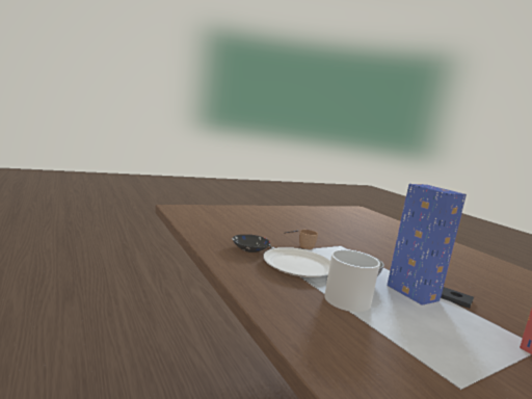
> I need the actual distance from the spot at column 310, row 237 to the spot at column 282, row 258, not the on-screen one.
11.5 centimeters
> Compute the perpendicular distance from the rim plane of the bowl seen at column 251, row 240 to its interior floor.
1.9 centimeters
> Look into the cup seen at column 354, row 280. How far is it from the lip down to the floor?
7.9 centimeters
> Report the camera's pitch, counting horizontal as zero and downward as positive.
12 deg
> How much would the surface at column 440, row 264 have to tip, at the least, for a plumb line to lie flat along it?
0 deg
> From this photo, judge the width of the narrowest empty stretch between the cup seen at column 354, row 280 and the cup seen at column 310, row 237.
21.0 centimeters
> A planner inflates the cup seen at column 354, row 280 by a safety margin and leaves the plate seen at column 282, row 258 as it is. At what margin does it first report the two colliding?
3.4 centimeters
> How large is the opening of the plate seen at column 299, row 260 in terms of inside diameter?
14.8 centimeters
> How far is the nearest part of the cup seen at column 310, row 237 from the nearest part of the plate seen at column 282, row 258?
4.4 centimeters
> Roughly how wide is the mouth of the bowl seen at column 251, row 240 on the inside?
8.7 centimeters
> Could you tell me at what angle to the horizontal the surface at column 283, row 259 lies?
2 deg
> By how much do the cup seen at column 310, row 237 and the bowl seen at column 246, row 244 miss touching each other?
9.0 centimeters
